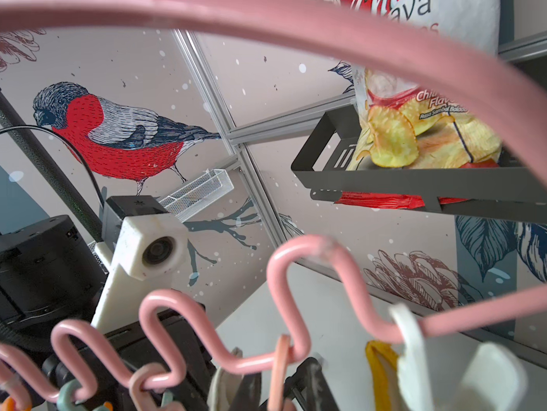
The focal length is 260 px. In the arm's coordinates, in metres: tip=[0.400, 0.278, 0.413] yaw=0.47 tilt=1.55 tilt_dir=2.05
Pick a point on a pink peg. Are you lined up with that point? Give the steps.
Pink peg: pixel (275, 396)
Where the gripper would land if lowered vertically: (282, 377)
Error right in the picture ≈ 0.002 m
Error up in the picture ≈ -0.013 m
Picture right, in the arm's axes = (cos(yaw), sin(yaw)) = (cos(0.47), sin(0.47)) = (0.892, 0.453)
Picture up, in the arm's axes = (-sin(yaw), cos(yaw)) = (-0.453, 0.892)
Move = error right · picture right + error up · picture up = 0.002 · (0.892, 0.453) + (-0.013) · (-0.453, 0.892) = (0.008, -0.011) m
New position = tip + move = (0.400, 0.278) + (0.008, -0.011) = (0.408, 0.267) m
Distance to move = √(0.008² + (-0.011)²) = 0.014 m
Lined up (within 0.02 m)? 0.014 < 0.02, so yes
